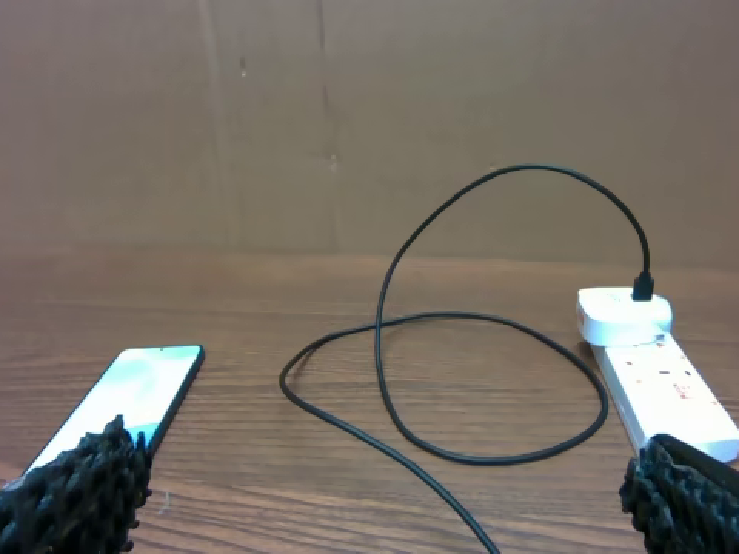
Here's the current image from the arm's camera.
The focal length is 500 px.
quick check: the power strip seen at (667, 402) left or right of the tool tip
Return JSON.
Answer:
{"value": "right"}
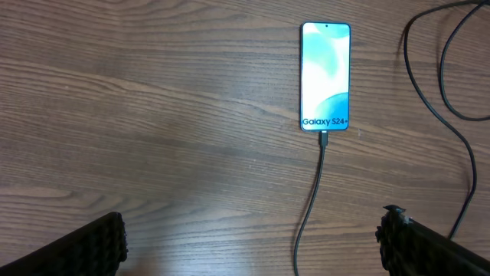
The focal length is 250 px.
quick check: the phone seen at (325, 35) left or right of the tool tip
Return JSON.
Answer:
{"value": "right"}
